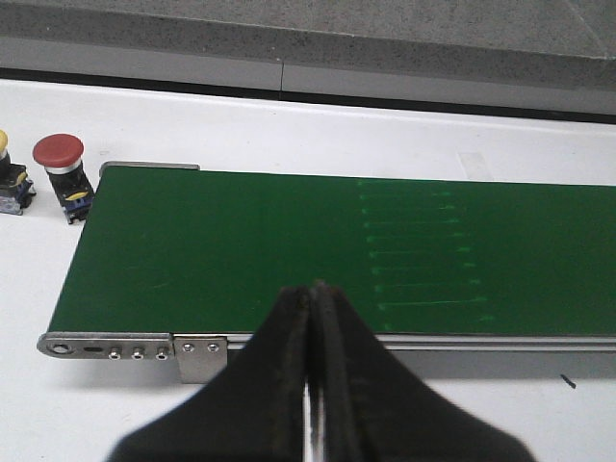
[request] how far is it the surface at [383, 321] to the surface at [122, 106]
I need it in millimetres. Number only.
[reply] 400
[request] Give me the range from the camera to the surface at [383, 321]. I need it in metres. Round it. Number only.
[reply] 0.32
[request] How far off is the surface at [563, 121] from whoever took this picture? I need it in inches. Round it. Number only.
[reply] 24
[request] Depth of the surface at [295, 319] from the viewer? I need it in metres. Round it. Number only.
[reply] 0.10
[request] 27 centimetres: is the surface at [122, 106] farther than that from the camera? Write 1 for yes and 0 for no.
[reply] 1
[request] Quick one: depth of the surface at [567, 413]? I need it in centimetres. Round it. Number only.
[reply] 36
